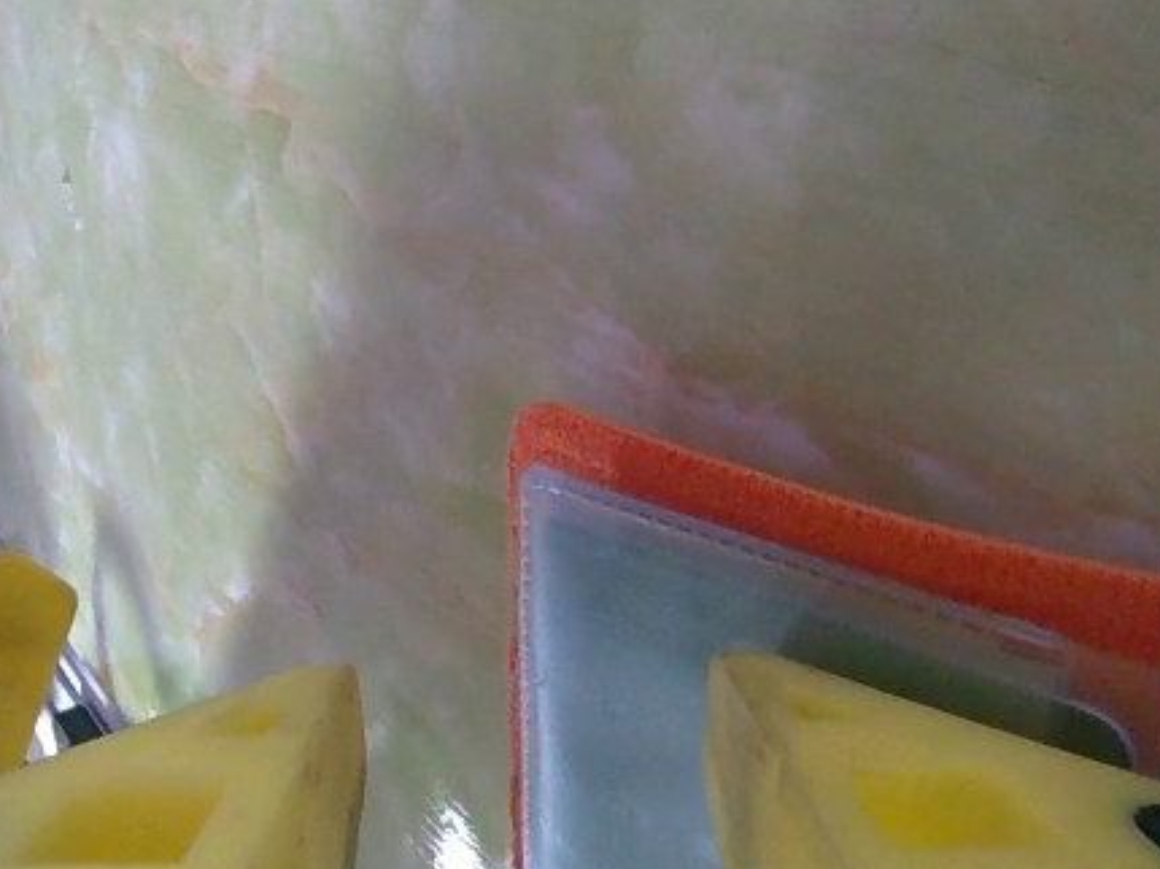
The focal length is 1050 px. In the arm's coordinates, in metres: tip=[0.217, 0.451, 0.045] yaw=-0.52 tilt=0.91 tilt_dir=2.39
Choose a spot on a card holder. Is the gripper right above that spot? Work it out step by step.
Card holder: at (829, 581)
Going straight down, the gripper lands at: (666, 640)
Gap right in the picture ≈ 0.015 m
Gap up in the picture ≈ 0.011 m
Picture right, in the arm's axes = (cos(yaw), sin(yaw)) = (cos(-0.52), sin(-0.52)) = (0.868, -0.497)
Picture up, in the arm's axes = (-sin(yaw), cos(yaw)) = (0.497, 0.868)
Move = gap right × picture right + gap up × picture up = 0.015 × (0.868, -0.497) + 0.011 × (0.497, 0.868) = (0.018, 0.002) m
Target = tip + move = (0.217, 0.451) + (0.018, 0.002) = (0.235, 0.453) m
Length of the move = √(0.018² + 0.002²) = 0.018 m
Lined up (within 0.02 m)? 0.018 < 0.02, so yes
